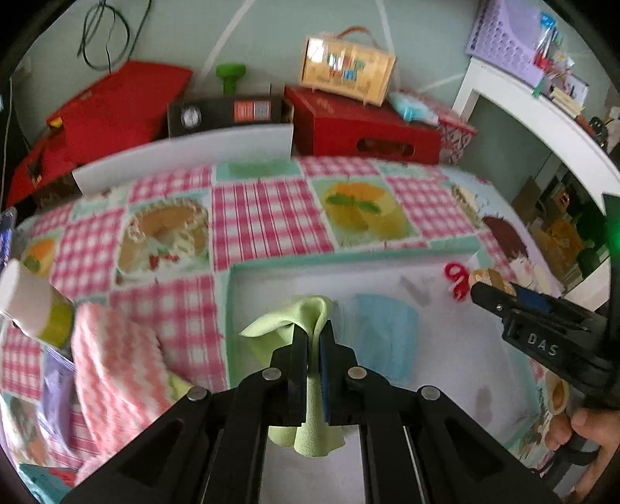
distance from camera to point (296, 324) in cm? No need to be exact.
~11 centimetres.

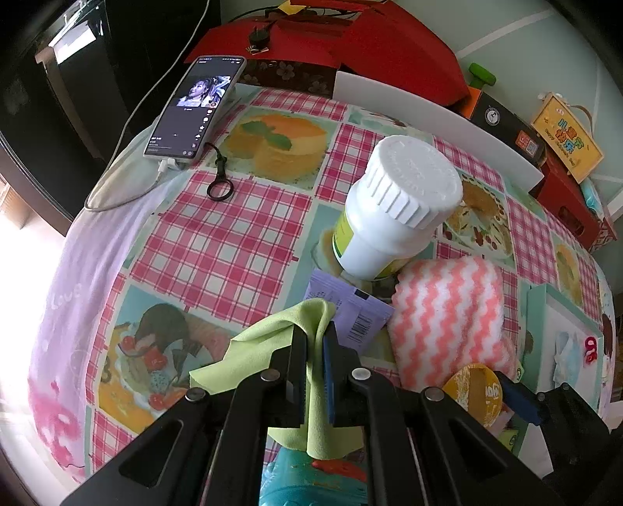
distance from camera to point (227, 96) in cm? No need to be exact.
~21 centimetres.

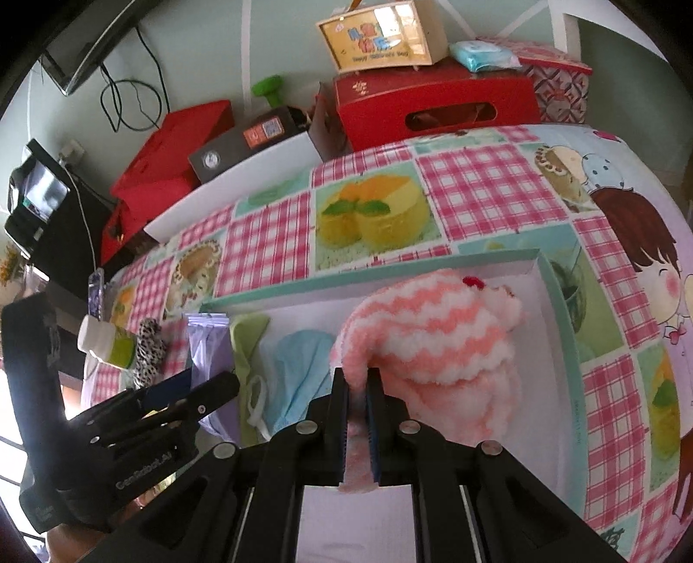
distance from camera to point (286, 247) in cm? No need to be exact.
~26 centimetres.

